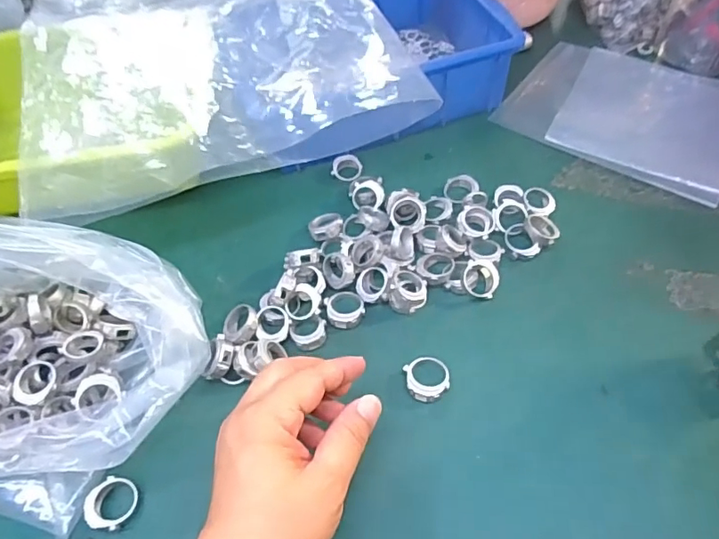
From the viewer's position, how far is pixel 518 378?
336 millimetres

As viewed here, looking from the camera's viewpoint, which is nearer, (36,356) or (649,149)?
(36,356)

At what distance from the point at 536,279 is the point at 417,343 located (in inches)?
4.05

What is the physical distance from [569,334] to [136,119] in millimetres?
359

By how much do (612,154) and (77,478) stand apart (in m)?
0.462

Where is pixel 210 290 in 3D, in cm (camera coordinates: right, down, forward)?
(-11.5, 1.6, 39.4)

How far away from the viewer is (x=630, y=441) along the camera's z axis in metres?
0.305

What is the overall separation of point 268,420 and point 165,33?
38.3 centimetres

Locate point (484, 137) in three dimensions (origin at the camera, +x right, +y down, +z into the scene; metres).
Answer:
(0.113, -0.120, 0.461)

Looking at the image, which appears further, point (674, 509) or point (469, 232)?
point (469, 232)

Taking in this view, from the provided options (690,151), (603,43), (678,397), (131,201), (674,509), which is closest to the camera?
(674,509)

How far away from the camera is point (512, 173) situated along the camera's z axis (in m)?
0.434

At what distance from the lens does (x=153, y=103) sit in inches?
16.05

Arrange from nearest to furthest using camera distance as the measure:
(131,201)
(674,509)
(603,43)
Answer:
1. (674,509)
2. (131,201)
3. (603,43)

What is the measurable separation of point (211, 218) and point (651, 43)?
0.460m

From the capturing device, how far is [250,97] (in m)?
0.398

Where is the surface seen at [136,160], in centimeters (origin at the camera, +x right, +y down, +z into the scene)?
(-16.0, -7.8, 36.5)

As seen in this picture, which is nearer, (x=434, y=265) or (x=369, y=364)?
(x=369, y=364)

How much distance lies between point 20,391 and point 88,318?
0.059 meters

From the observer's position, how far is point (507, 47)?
16.71 inches

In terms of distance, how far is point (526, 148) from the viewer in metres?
0.449

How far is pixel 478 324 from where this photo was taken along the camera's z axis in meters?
0.361

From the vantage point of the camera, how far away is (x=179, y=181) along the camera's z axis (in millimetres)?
358
